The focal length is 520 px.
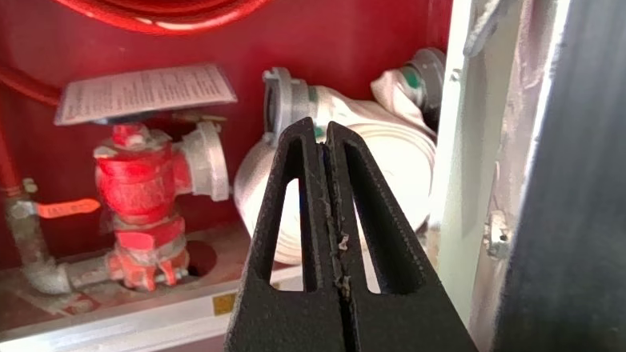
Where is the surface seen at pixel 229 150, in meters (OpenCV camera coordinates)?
(-0.128, -0.040, 0.784)

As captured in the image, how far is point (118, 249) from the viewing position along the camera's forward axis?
715mm

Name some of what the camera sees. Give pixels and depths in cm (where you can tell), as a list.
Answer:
- hose [394, 174]
- card [145, 92]: 60.6 cm

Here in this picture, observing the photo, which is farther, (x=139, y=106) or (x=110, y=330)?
(x=110, y=330)

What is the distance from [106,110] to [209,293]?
286mm

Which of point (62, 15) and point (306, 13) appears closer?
point (62, 15)

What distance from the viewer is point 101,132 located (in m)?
0.708

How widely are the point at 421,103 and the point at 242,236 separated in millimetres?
335

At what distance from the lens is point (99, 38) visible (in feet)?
2.131

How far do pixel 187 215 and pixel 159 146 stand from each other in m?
0.203

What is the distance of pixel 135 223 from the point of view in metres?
0.670

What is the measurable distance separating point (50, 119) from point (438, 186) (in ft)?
1.793

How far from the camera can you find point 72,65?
0.655 meters

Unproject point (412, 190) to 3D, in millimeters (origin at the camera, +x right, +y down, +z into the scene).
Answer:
(143, 20, 769)

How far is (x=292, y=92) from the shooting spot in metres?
0.673

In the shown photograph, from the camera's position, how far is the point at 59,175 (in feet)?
2.365

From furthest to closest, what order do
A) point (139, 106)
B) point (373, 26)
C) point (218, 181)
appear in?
point (373, 26) → point (218, 181) → point (139, 106)

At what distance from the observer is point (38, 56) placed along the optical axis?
0.637m
